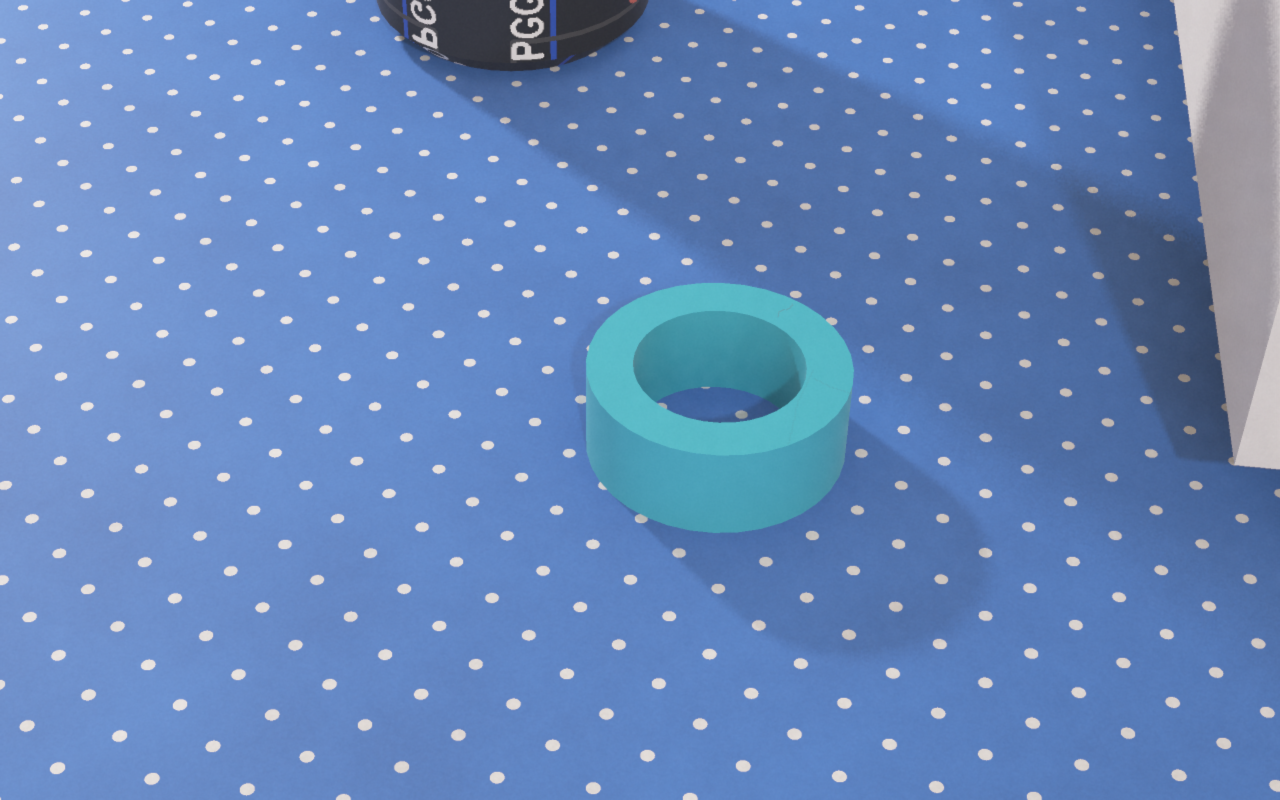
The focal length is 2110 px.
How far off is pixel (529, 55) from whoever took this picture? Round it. 49 cm
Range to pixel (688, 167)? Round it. 47 cm
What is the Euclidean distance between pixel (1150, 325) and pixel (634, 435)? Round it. 12 cm
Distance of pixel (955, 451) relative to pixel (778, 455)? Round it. 4 cm
